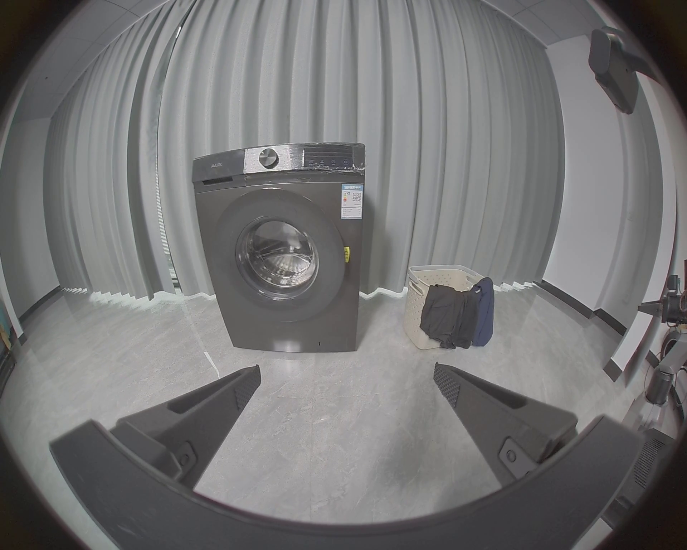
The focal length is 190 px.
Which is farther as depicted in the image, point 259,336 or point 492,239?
point 492,239

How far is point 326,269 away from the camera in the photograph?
0.621m

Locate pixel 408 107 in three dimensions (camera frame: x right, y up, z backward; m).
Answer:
(0.400, 1.012, -0.859)

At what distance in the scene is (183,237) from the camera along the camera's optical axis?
1.054m

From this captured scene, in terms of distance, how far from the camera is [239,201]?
524 millimetres

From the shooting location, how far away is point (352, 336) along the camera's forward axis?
31.14 inches

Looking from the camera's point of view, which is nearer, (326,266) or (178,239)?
(326,266)

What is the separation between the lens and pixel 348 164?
0.514m

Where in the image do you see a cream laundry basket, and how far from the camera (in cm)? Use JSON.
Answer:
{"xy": [437, 276], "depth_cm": 96.4}

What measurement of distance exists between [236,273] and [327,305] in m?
0.367

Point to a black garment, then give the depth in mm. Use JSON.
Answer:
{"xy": [447, 321], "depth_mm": 704}

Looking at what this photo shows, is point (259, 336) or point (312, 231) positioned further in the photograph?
point (259, 336)

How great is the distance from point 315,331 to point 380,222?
772mm

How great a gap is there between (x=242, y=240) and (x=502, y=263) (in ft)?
6.288

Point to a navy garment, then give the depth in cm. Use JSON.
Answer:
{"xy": [483, 314], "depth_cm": 74.1}

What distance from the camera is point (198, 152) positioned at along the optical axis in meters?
0.864

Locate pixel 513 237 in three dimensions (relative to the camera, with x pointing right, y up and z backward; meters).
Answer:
(1.447, 0.310, -1.225)

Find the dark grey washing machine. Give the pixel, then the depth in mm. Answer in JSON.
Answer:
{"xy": [282, 250], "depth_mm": 708}

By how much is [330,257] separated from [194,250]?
108.9 cm

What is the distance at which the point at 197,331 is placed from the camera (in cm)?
89.5

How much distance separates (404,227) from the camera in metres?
1.156
